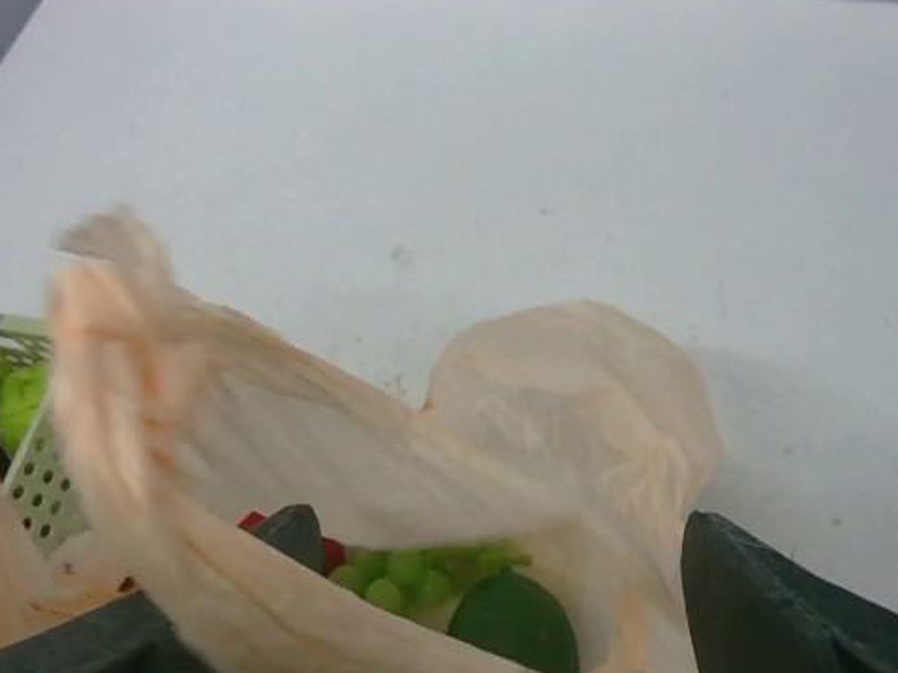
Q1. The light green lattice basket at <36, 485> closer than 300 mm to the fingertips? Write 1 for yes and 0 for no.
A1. 0

